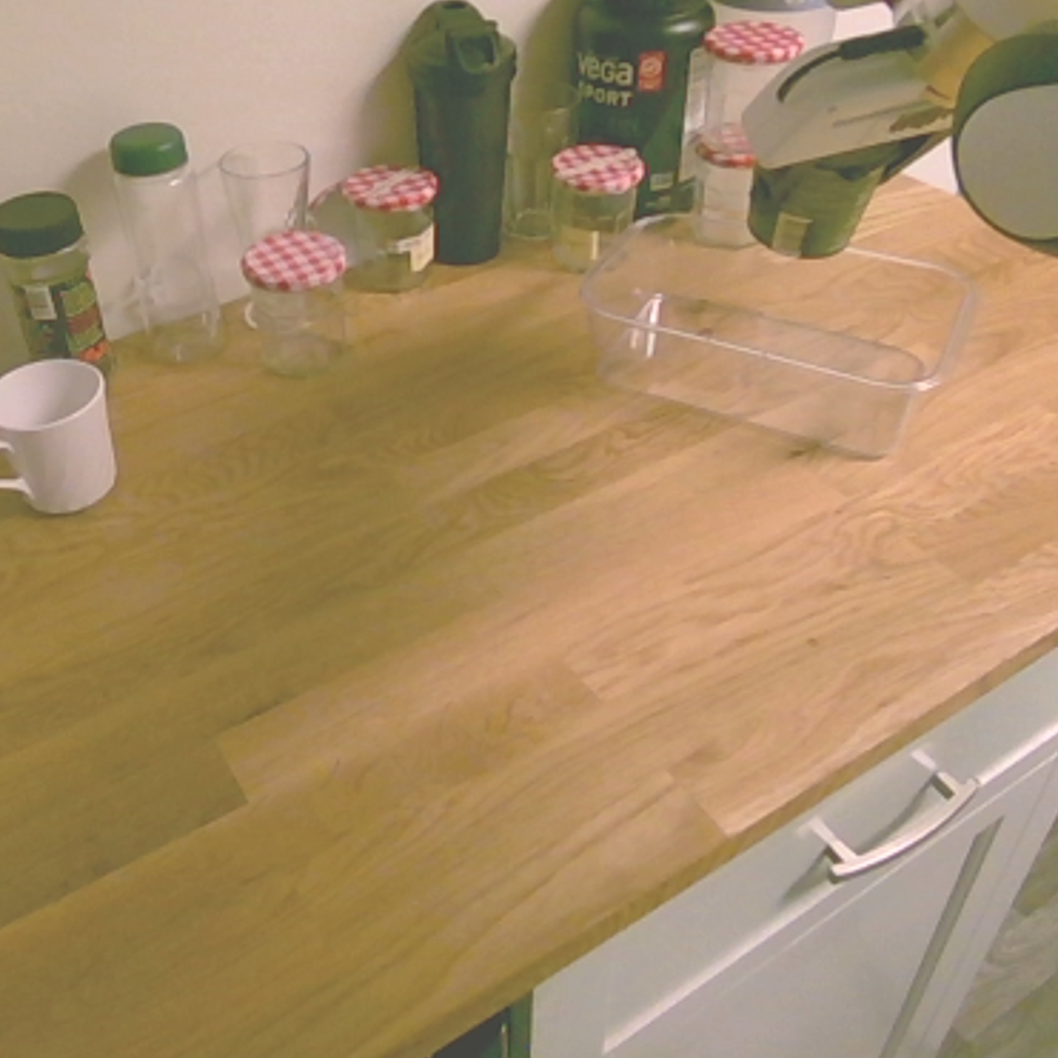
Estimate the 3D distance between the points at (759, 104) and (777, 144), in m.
0.03
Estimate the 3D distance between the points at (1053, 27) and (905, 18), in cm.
15.5
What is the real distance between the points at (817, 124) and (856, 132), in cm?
4.5
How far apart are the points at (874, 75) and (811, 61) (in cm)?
3.3
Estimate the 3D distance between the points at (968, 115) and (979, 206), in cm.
4.0
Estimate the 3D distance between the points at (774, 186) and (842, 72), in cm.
14.1
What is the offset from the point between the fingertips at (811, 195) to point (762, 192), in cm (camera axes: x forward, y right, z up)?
-2.3, -4.1, -0.3
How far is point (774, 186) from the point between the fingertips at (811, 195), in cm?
5.9
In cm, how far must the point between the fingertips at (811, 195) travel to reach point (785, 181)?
7.4
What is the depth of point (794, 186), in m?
0.70
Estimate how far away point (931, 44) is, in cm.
56.5
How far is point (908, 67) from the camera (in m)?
0.59
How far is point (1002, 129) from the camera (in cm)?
45.0
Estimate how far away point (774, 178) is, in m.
0.71
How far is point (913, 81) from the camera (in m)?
0.59
